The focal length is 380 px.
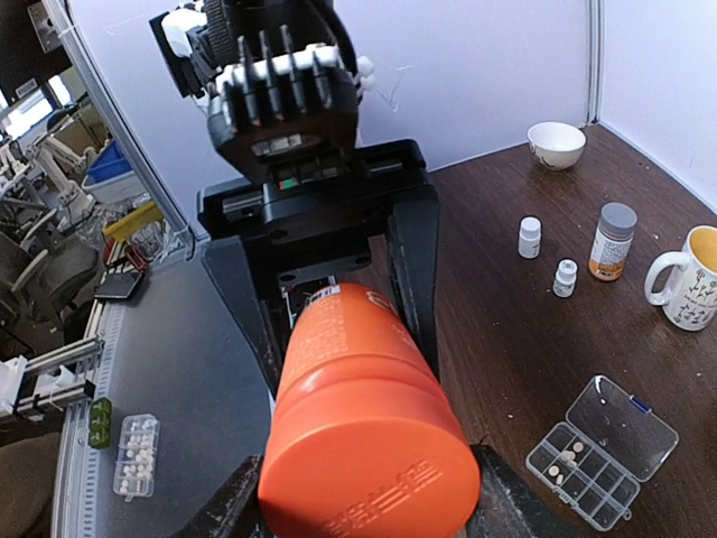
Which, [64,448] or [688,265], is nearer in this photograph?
[688,265]

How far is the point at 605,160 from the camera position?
0.66 meters

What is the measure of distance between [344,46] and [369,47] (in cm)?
62.8

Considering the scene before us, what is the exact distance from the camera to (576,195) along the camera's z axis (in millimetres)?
612

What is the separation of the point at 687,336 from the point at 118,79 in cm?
99.5

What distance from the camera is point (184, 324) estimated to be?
24.64 inches

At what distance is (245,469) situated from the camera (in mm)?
80

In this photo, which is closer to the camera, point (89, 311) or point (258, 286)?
point (258, 286)

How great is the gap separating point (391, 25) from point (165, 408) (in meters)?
0.76

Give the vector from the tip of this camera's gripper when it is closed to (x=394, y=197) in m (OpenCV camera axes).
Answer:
(0.010, -0.081, 0.053)

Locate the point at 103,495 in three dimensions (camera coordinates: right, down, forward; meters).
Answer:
(-0.402, 0.355, 0.416)

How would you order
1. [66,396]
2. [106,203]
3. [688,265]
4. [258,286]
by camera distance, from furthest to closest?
[106,203], [66,396], [688,265], [258,286]

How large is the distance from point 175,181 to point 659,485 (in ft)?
3.02

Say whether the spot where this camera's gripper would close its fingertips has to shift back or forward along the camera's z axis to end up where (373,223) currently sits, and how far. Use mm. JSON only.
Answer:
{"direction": "forward", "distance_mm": 80}

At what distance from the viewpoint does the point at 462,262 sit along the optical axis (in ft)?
1.89

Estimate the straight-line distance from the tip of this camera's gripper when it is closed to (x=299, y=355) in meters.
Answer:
0.04

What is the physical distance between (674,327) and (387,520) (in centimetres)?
53.1

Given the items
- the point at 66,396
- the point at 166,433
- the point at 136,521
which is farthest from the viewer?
the point at 66,396

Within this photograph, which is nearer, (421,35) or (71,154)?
(421,35)

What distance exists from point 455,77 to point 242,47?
732 mm

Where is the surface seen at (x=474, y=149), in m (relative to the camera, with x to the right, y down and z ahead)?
(0.251, -0.265, 0.813)

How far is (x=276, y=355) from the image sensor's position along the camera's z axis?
137 mm

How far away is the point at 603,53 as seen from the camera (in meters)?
0.67

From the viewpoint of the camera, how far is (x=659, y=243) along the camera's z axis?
0.49 meters

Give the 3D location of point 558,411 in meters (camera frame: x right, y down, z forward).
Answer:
(0.227, 0.170, 0.382)

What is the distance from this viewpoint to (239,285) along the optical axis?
13.9cm

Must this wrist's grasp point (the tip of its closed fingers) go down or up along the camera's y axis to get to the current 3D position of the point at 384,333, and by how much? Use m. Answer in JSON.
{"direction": "up", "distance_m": 0.035}
